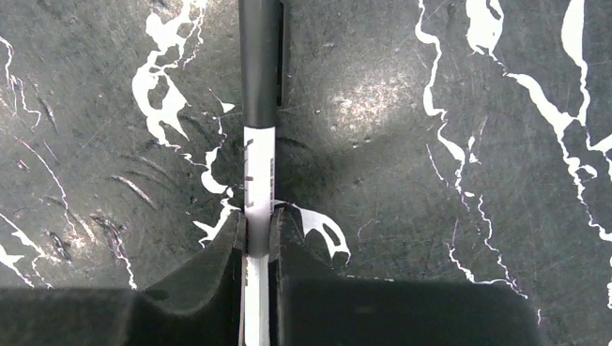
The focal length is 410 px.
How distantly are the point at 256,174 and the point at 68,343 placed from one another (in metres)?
0.103

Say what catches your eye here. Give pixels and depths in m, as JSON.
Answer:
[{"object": "capped marker", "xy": [260, 130], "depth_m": 0.128}]

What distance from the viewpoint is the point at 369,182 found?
147 mm

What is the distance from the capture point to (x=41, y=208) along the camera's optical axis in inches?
5.70

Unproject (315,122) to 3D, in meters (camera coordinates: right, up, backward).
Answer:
(0.003, 0.017, -0.138)

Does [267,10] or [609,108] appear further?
[609,108]

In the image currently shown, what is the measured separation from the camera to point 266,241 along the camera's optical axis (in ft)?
0.457

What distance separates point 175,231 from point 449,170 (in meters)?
0.102

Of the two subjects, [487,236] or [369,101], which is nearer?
[369,101]

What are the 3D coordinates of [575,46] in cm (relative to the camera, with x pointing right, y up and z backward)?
(8.5, 4.0, -13.3)

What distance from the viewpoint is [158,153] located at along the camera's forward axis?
0.139 m

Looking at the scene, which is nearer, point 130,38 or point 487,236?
point 130,38

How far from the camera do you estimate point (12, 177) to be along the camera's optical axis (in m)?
0.140

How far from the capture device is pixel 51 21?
12.1cm

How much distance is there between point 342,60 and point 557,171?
0.287 feet

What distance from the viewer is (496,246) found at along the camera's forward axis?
0.160 m

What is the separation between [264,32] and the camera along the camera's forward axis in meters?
0.119

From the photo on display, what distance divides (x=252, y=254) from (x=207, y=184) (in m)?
0.030
